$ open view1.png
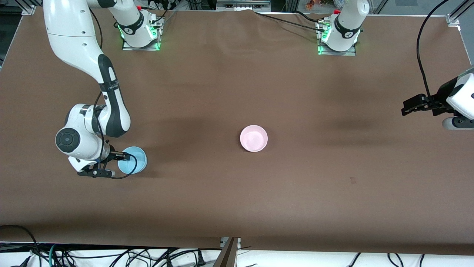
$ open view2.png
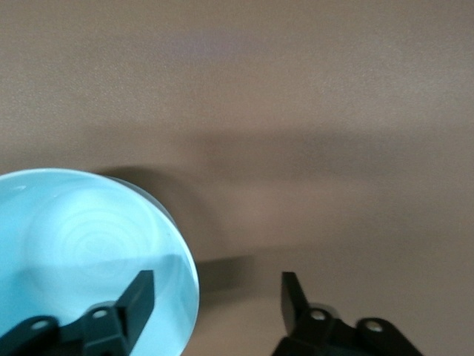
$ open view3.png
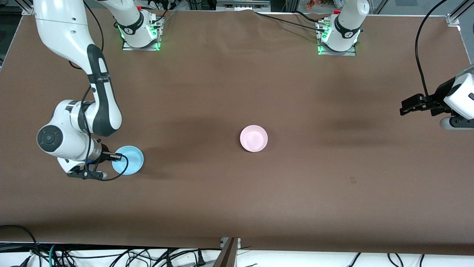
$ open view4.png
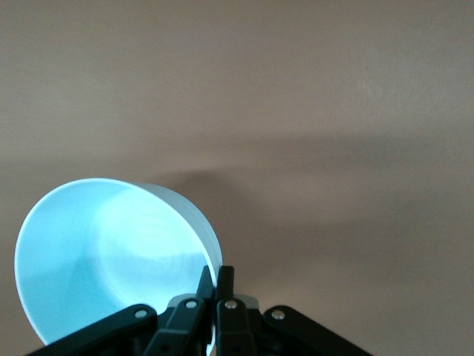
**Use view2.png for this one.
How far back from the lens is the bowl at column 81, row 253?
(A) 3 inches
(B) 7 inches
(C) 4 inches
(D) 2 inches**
(B)

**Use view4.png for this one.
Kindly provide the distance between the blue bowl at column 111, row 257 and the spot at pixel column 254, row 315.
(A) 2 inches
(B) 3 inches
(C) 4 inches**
(C)

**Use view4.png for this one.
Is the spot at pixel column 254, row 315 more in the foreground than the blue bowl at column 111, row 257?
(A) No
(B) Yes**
(B)

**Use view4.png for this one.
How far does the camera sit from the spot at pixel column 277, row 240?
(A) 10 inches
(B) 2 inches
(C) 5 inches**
(A)

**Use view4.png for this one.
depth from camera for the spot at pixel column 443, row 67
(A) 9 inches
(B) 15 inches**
(A)

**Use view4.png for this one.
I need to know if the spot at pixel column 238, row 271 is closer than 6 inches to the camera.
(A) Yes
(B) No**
(B)

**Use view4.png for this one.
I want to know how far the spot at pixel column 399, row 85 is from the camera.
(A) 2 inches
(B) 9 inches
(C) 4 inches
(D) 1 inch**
(B)

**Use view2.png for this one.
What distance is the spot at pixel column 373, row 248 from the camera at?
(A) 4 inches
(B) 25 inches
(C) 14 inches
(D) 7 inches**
(D)

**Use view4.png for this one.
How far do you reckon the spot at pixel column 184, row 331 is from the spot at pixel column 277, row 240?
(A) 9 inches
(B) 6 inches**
(B)

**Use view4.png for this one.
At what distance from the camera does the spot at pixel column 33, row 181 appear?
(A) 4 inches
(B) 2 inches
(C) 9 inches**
(C)

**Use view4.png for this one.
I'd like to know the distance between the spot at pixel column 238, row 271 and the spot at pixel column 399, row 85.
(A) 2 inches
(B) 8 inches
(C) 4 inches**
(B)

